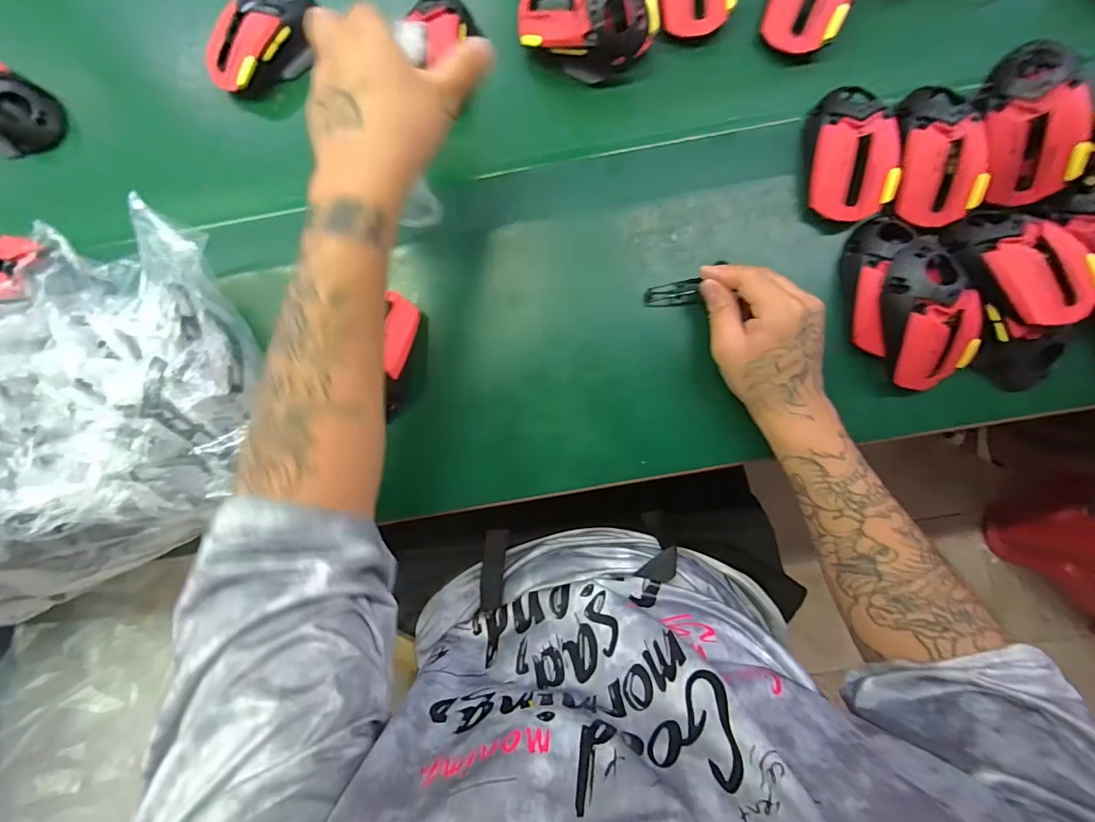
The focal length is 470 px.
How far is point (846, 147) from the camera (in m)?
0.386
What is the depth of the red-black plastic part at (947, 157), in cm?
40.2
